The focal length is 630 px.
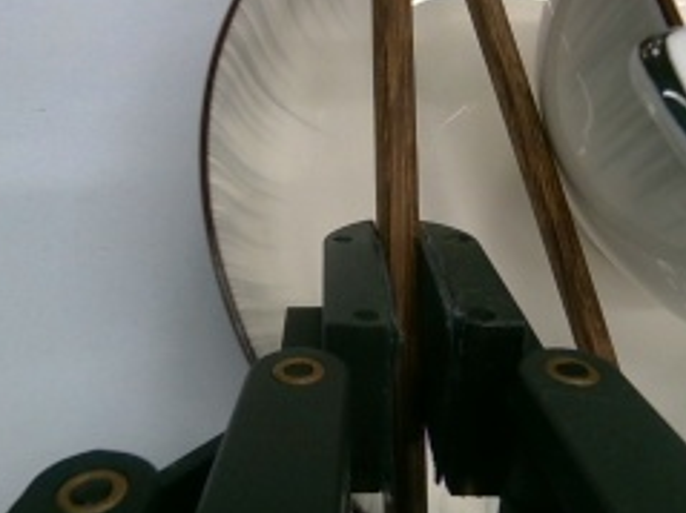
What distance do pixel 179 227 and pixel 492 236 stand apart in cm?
7.3

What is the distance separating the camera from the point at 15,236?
128mm

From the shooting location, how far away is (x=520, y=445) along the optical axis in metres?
0.074

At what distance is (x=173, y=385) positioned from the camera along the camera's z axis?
126 mm

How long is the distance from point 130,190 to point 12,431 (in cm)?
5.4

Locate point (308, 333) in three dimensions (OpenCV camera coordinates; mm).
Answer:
(-5, 11, 87)

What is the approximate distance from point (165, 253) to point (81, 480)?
0.261 feet

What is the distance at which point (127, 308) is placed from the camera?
129 mm

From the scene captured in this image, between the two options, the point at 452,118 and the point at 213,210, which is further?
the point at 452,118

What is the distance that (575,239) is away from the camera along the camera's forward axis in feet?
0.329

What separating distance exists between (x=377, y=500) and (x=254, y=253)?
0.052 m

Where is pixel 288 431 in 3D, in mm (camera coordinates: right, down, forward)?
(-6, 18, 63)

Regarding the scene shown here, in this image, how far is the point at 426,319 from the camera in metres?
0.090

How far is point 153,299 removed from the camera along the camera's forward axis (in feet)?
0.429

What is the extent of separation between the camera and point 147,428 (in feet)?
0.402

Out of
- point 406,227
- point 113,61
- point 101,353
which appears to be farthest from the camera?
point 113,61

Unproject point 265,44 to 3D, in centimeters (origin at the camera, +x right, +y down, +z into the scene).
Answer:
(-1.6, -4.4, 13.1)

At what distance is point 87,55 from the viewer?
14.4 cm

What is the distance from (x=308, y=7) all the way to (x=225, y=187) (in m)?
0.054

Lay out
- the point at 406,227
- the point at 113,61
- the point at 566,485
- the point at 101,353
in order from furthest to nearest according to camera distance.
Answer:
1. the point at 113,61
2. the point at 101,353
3. the point at 406,227
4. the point at 566,485

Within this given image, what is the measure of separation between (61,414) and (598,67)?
116mm

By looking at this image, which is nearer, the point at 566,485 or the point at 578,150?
the point at 566,485

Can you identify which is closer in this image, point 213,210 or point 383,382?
point 383,382
